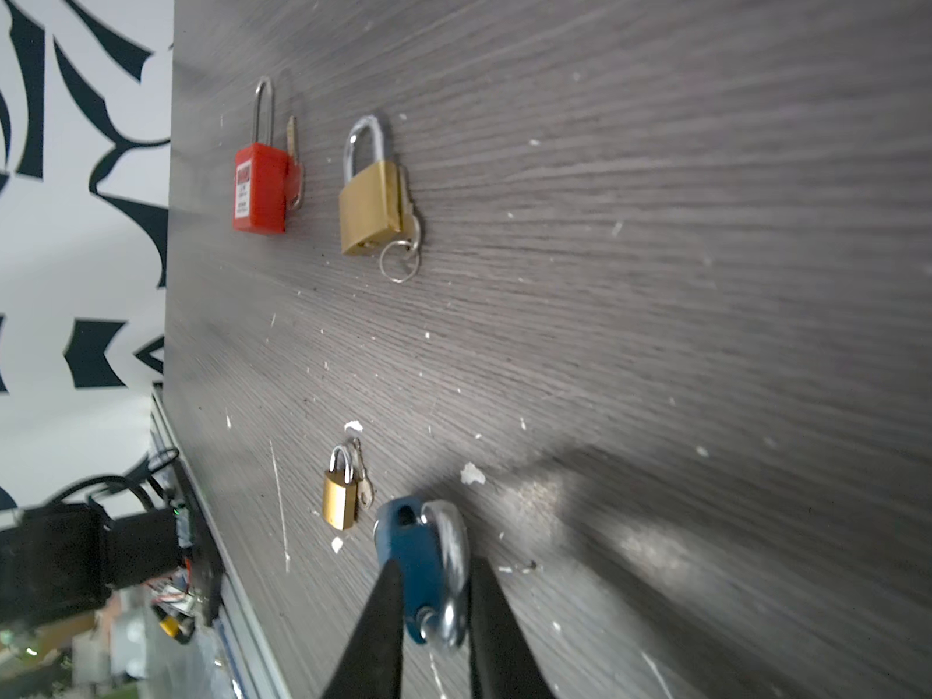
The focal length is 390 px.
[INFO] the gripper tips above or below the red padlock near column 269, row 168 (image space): below
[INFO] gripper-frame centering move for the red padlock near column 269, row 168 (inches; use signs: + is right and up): (-3.8, 2.9)
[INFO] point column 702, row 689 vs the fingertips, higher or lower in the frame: lower
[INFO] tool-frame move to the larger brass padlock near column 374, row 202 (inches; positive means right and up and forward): (-0.9, 2.7, 4.1)
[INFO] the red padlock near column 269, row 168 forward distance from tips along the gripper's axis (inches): 7.6
